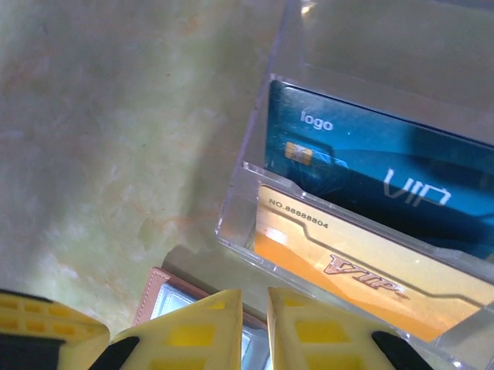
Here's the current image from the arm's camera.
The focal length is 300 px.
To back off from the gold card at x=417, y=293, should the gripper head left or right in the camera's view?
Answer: left
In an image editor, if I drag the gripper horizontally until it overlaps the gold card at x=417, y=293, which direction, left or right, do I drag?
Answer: right
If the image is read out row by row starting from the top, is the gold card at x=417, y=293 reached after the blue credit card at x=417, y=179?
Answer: yes
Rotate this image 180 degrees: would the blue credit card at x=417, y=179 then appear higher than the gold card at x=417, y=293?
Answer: no
